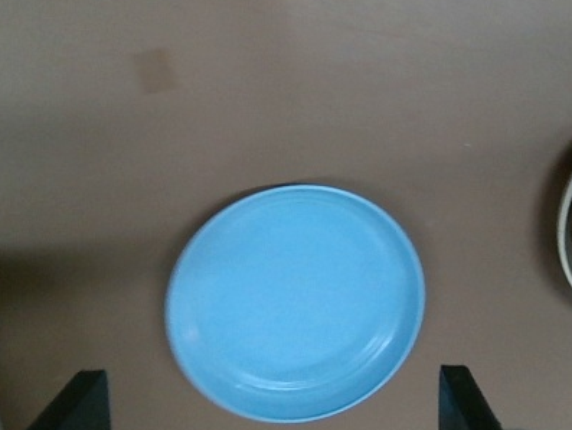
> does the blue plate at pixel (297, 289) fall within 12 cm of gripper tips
No
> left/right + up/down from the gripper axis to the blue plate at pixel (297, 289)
Left by 0.3 cm; down by 5.8 cm
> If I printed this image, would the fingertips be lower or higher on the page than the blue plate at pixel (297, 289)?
Lower
